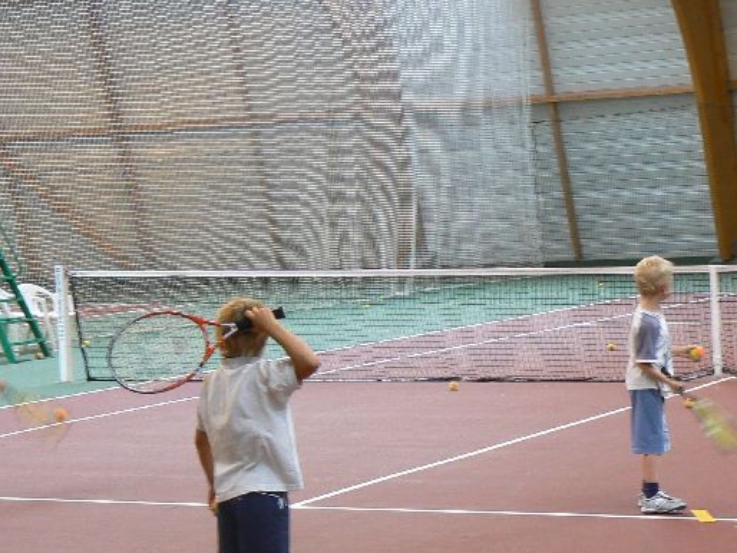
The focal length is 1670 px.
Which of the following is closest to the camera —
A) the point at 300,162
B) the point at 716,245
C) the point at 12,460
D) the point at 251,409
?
the point at 251,409

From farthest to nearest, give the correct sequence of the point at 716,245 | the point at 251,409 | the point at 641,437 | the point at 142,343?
the point at 716,245
the point at 142,343
the point at 641,437
the point at 251,409

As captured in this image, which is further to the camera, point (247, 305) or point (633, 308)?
point (633, 308)

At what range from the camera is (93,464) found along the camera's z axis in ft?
34.5

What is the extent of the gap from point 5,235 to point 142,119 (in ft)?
7.78

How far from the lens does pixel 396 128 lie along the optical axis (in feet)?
77.4

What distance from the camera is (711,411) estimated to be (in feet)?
25.0

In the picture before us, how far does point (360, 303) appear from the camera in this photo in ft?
77.2

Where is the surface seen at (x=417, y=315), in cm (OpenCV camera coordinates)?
(64, 51, 2174)

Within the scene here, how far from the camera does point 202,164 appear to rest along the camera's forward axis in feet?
69.9

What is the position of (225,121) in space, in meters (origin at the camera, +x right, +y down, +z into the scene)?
(-1.83, -2.00, 21.55)

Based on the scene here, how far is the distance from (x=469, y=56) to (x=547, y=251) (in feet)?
15.2

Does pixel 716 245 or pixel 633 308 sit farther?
pixel 716 245

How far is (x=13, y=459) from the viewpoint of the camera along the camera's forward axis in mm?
11015

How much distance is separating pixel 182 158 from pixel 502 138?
6441 millimetres

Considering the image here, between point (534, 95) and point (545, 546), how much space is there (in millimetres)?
20688

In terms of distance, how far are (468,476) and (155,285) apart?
42.2 feet

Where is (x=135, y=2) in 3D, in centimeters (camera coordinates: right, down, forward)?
(-283, -333, 2045)

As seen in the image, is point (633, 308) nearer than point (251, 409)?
No

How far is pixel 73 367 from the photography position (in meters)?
16.3

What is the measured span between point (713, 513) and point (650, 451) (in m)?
0.42

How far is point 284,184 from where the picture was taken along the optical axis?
21.9 m

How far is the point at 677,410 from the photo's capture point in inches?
464
